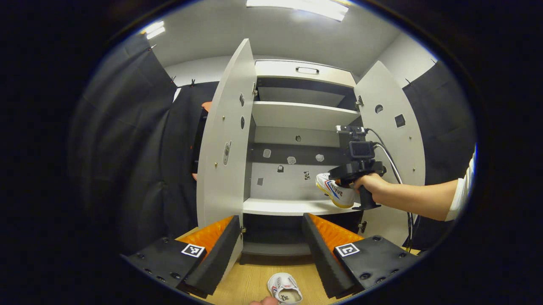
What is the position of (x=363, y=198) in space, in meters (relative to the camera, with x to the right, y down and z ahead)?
(0.201, 0.107, 0.232)

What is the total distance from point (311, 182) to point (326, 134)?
1.051 feet

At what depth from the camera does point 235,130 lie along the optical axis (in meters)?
0.29

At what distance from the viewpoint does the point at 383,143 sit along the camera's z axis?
0.32m

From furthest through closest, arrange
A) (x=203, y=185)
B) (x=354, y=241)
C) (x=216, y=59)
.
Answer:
1. (x=216, y=59)
2. (x=203, y=185)
3. (x=354, y=241)

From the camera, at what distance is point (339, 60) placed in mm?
1499

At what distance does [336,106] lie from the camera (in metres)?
0.69

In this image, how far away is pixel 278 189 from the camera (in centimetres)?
68.8

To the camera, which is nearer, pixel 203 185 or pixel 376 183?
pixel 203 185

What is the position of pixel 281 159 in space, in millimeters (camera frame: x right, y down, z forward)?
(58, 25, 709)

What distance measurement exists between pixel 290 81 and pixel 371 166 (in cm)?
51.0

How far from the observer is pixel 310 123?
65.6 cm

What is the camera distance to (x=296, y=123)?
2.192 ft

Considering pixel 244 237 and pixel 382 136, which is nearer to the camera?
pixel 382 136

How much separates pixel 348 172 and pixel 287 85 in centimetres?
51.6

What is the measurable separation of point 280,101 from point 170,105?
0.86 metres

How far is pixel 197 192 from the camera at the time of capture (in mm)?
156

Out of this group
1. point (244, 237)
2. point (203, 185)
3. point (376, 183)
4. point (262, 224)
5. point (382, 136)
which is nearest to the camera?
point (203, 185)

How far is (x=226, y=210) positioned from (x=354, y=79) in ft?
2.47

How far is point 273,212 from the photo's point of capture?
399 mm

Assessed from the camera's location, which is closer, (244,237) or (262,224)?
(244,237)

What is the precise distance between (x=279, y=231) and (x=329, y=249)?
588 millimetres

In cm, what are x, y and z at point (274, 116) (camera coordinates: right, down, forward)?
(1.7, -20.2, 60.2)
